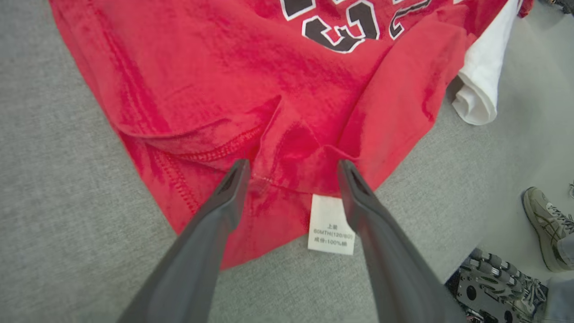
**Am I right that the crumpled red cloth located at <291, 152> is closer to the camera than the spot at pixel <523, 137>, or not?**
Yes

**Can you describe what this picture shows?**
Two dark gripper fingers are held over a rumpled red garment with dark, white-edged lettering or numbers, lying on a grey fabric-like surface, with a shoe visible off to the right.

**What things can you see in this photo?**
A red garment with a white label, two dark gripper fingers, a grey surface, some white cloth, a shoe and a black-and-white patterned item are in view.

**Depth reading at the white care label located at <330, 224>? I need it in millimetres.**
127

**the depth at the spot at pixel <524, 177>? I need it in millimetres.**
239

